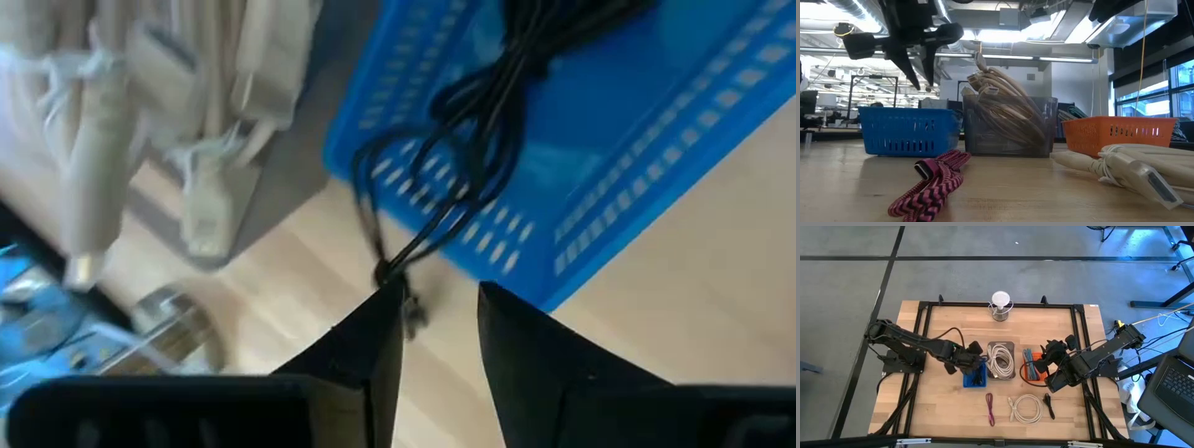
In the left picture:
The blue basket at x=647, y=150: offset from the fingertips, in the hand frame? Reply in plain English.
8.2 cm to the right, 3.2 cm up and 5.5 cm forward to reach the blue basket at x=647, y=150.
